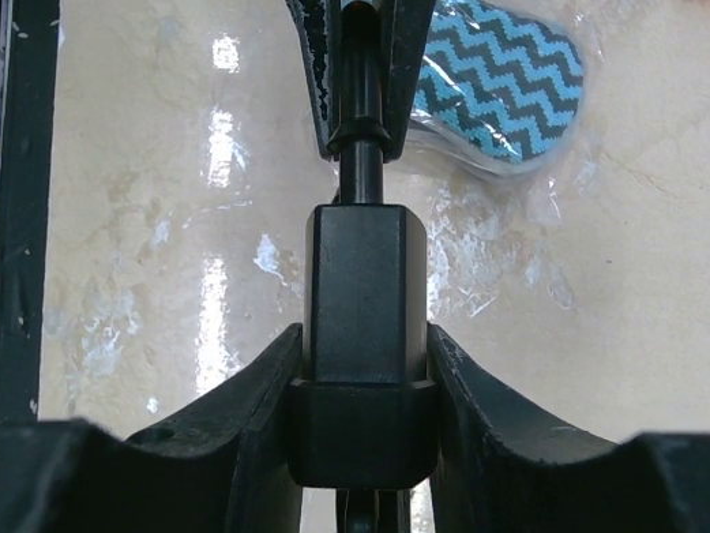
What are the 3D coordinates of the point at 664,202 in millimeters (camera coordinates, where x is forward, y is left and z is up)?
(341, -202, 42)

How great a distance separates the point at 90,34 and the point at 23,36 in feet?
0.146

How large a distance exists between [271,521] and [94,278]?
11.61 inches

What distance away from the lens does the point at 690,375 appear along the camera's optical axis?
33.5cm

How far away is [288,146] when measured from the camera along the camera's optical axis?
34.4 centimetres

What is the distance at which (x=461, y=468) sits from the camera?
84 mm

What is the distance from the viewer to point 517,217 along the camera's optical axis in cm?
34.1

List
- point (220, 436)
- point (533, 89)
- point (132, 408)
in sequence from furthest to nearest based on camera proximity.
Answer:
1. point (132, 408)
2. point (533, 89)
3. point (220, 436)

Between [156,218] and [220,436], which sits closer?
[220,436]

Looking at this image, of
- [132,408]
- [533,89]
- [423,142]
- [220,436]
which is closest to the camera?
[220,436]

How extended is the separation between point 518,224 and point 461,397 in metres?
0.269

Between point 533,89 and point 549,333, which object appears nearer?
point 533,89

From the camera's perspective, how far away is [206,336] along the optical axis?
0.338 m

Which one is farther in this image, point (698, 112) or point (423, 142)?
point (698, 112)

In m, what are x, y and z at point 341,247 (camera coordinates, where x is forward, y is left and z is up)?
(0.099, 0.002, 0.004)

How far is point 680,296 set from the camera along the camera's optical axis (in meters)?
0.338

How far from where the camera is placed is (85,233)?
34.2 centimetres

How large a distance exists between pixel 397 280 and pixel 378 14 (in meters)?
0.056

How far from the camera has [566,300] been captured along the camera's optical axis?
1.109 ft

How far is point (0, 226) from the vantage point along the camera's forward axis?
0.345m

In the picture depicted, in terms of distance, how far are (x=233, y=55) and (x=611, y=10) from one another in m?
0.250

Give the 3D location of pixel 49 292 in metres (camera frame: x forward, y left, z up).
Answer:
(0.340, 0.192, -0.016)

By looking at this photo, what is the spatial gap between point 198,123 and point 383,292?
285 mm
